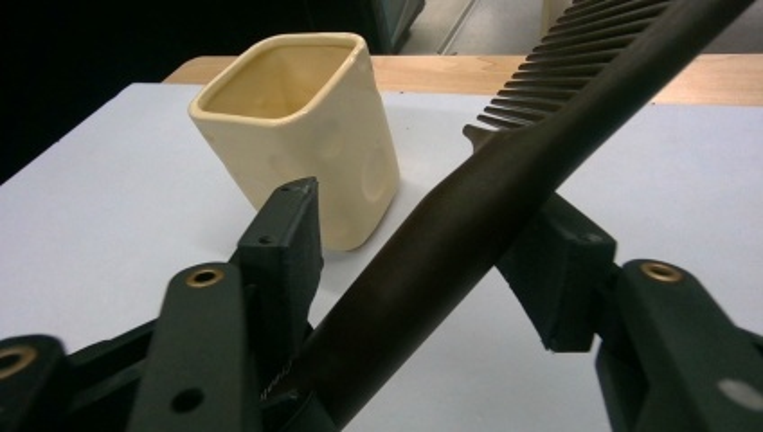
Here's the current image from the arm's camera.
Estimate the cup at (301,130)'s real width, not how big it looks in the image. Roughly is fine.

10 centimeters

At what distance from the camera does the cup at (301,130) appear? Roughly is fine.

18 centimeters

